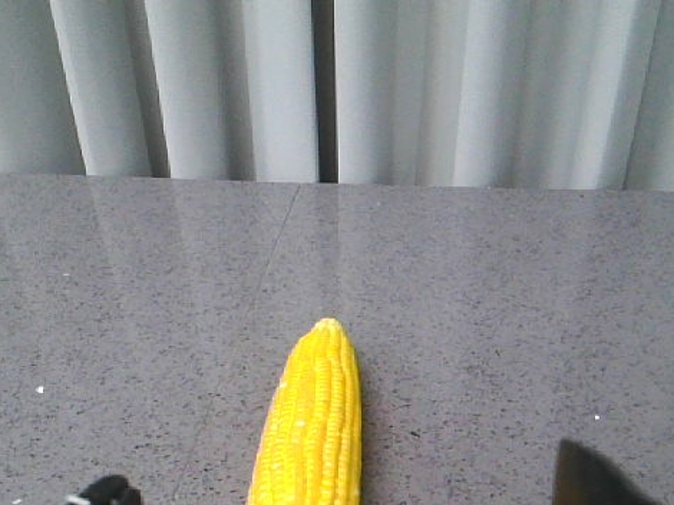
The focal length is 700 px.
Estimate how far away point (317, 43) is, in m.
0.66
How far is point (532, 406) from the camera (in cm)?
41.7
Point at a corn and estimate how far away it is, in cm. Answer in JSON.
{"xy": [303, 498], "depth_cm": 30.4}
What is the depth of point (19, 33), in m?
0.68
